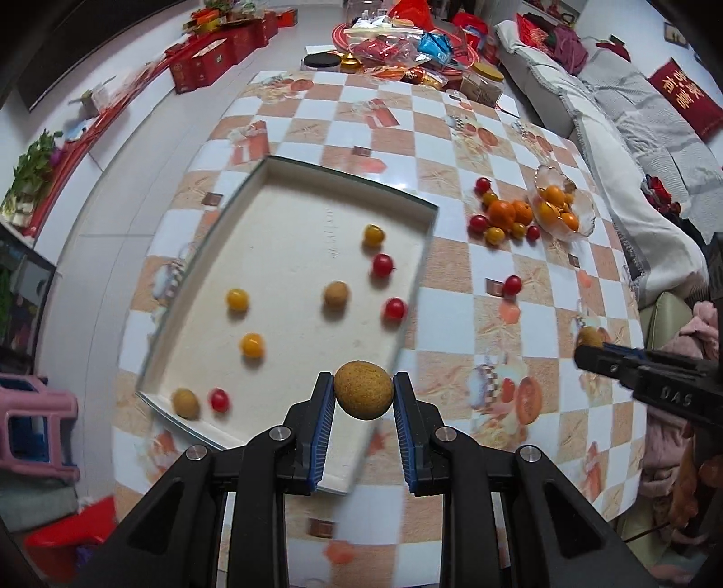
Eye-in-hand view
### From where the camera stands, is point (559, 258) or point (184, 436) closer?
I'd say point (184, 436).

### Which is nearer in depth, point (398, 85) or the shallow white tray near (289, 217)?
The shallow white tray near (289, 217) is nearer the lens.

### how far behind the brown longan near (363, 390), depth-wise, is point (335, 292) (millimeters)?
Looks like 138 millimeters.

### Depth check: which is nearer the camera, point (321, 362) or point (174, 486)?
That would be point (174, 486).

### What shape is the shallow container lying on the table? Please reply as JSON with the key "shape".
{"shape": "rectangular"}

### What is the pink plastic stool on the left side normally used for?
It is normally used for sitting on.

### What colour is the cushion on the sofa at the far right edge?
Dark red

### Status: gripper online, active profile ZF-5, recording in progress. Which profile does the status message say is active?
ZF-5

